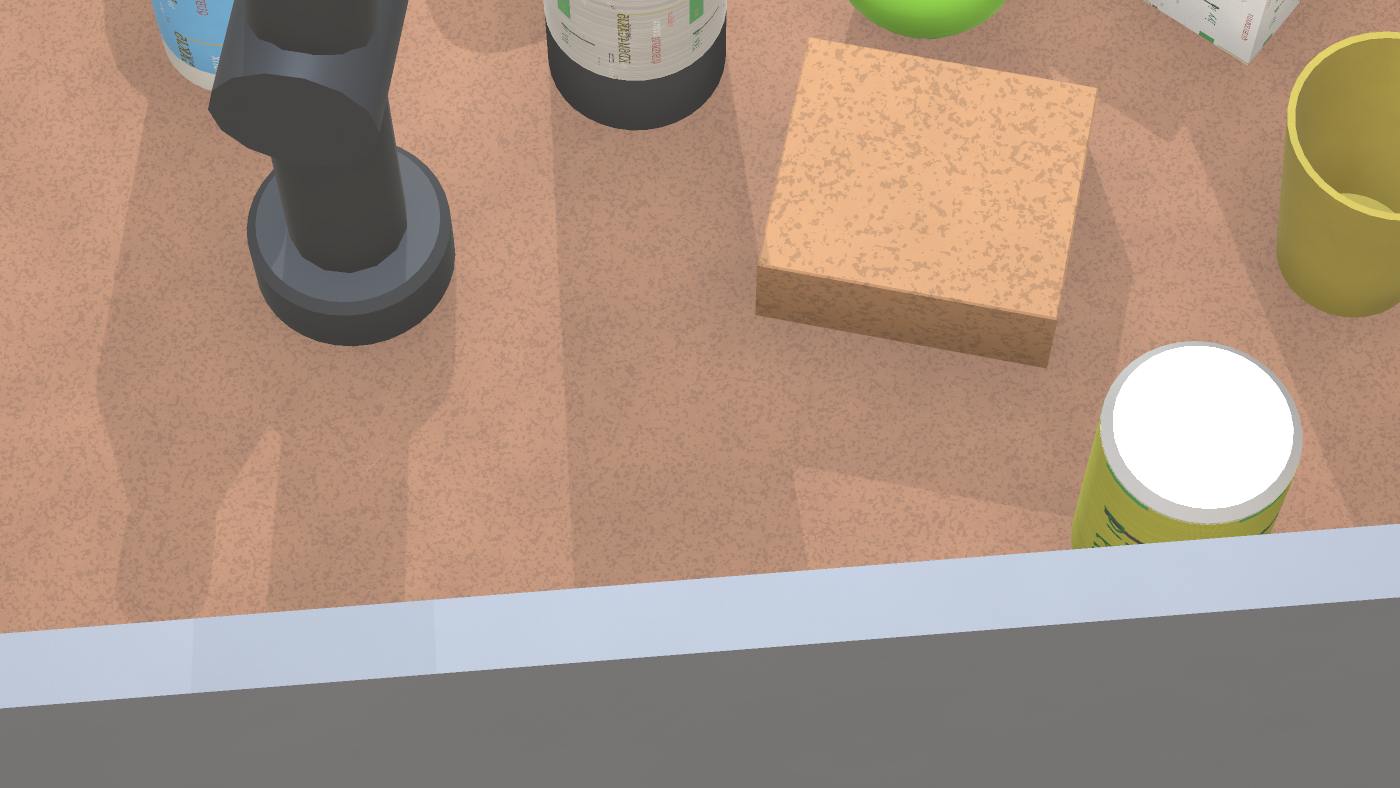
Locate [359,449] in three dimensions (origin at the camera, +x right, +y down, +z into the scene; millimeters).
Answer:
(-137, 22, 1284)

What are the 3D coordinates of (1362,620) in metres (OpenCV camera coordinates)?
(0.170, 0.058, 0.819)

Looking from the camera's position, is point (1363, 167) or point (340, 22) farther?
point (1363, 167)

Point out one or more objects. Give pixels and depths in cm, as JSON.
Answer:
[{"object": "can", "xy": [1188, 450], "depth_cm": 116.3}]

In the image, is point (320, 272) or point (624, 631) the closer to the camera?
point (624, 631)

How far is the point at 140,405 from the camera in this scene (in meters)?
1.29

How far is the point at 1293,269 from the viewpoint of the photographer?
130.1 cm

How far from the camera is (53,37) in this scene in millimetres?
1370

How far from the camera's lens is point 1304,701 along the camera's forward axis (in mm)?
870

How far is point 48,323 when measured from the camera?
1309 millimetres

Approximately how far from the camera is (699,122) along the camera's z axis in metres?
1.35

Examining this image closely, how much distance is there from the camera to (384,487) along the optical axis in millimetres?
1277

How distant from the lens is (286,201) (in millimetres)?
1249

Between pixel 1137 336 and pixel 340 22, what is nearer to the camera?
pixel 340 22

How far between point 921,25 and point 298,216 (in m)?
0.28

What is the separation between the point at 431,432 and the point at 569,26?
0.17 metres

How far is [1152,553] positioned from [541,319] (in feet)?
1.76

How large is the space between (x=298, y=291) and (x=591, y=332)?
121 millimetres
